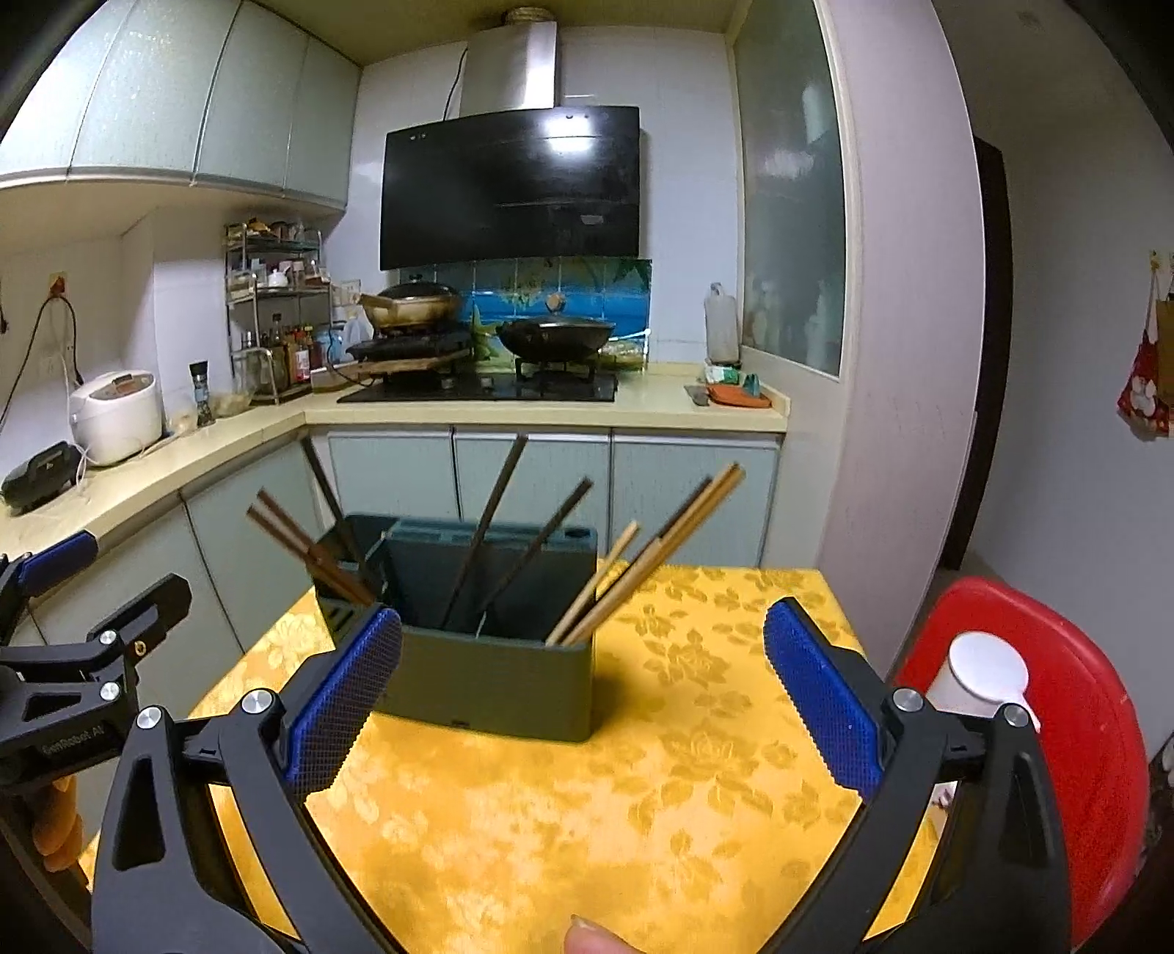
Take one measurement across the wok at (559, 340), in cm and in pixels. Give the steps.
Actual span ≈ 27.8 cm
Opposite edges: (500, 340), (607, 340)
Span in the image = 607 - 500 = 107 px
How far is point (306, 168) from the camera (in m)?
1.021
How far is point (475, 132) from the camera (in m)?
1.085
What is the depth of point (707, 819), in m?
0.249
